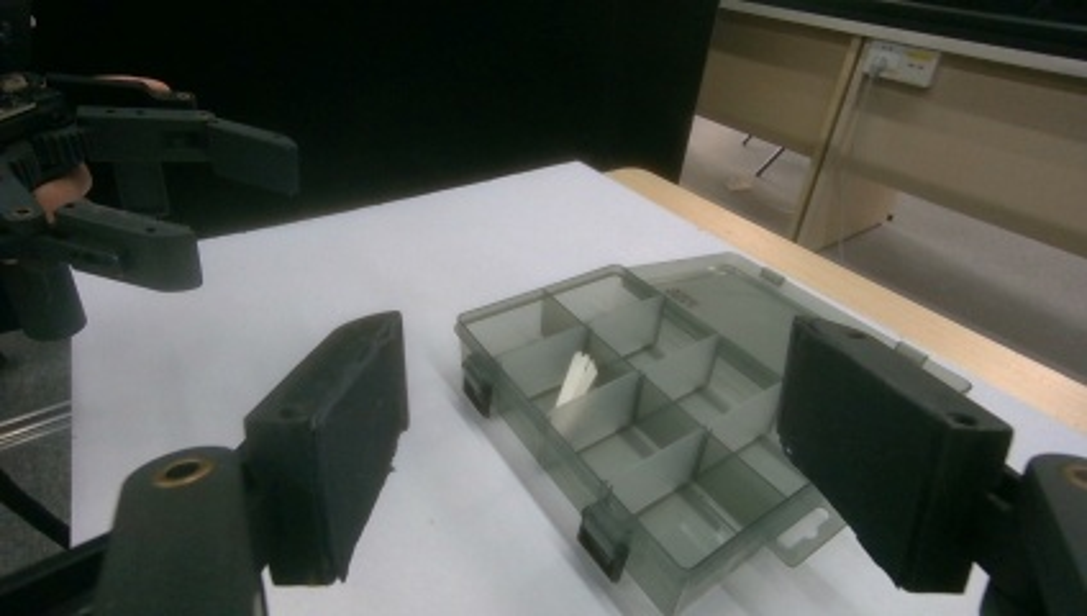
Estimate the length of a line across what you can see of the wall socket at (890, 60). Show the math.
Real span ≈ 16.7 cm
Opposite edges: (865, 55), (935, 70)
Span in pixels = √((935 - 865)² + (70 - 55)²) = 72 px
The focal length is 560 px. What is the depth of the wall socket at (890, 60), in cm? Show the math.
Depth = focal length · real span / span in pixels = 560 · 16.7 / 72 = 129.9 cm
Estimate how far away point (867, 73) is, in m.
1.46
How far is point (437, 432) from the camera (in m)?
0.32
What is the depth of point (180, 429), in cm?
31.0
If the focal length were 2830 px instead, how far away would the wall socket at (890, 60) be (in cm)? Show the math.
Depth = focal length · real span / span in pixels = 2830 · 16.7 / 72 = 656.4 cm
